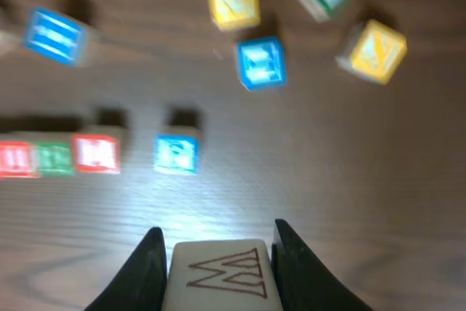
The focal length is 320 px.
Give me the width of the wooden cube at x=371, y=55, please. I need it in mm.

39 mm

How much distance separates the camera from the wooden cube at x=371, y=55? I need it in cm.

22.3 cm

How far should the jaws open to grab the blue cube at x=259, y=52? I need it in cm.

3.3 cm

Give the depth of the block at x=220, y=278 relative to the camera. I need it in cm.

8.4 cm

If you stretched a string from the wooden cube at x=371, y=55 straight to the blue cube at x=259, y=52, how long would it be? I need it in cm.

8.0 cm

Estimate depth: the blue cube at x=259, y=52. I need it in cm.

22.4 cm

